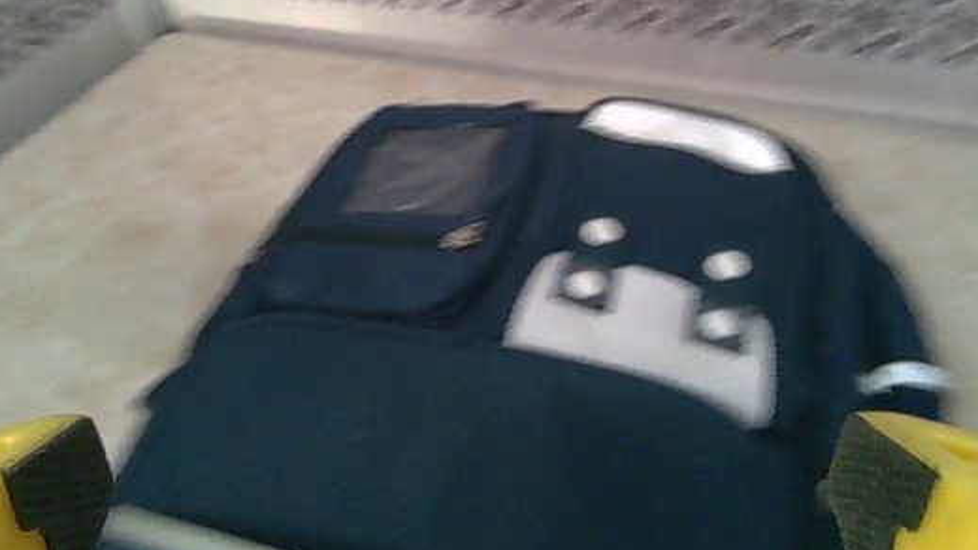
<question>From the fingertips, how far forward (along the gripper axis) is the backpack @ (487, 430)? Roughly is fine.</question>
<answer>~14 cm.</answer>
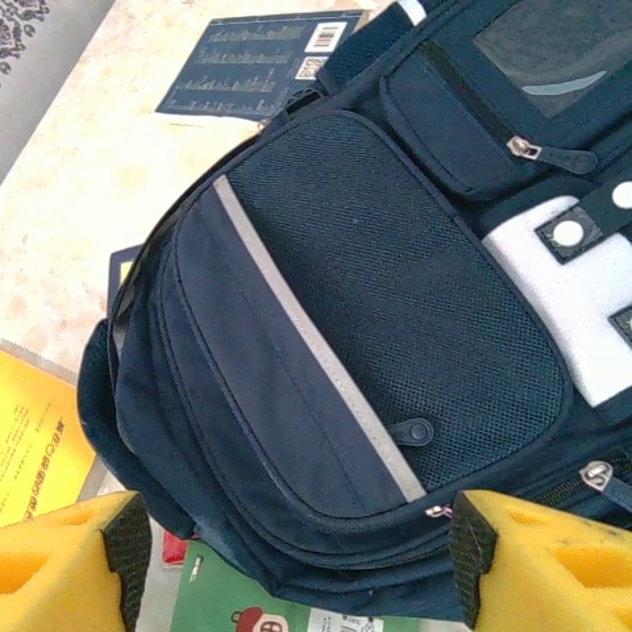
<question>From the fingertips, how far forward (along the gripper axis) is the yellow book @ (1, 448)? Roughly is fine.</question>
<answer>~28 cm.</answer>
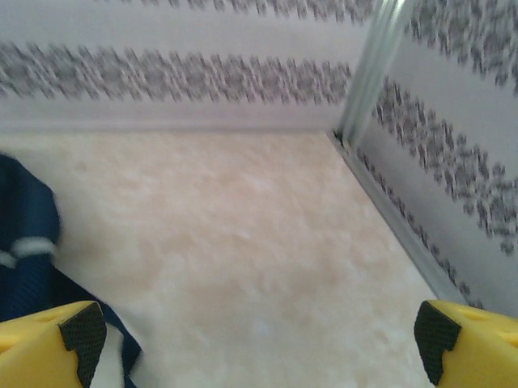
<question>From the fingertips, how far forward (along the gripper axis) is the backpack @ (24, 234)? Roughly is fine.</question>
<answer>~14 cm.</answer>
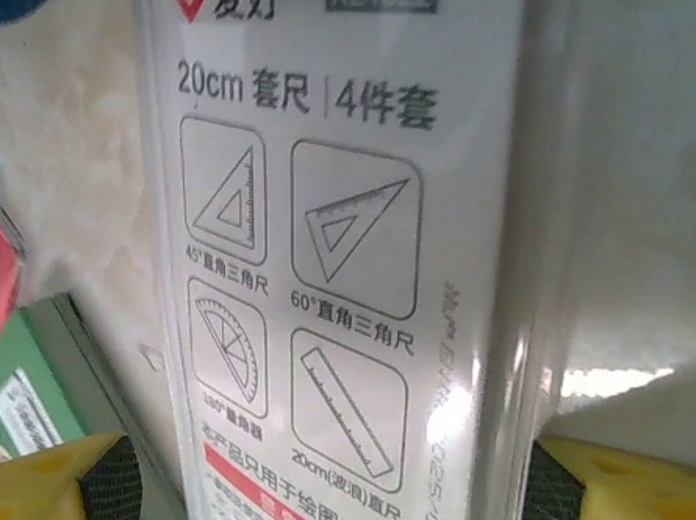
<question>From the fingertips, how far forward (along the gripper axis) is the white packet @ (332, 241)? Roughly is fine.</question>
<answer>~2 cm.</answer>
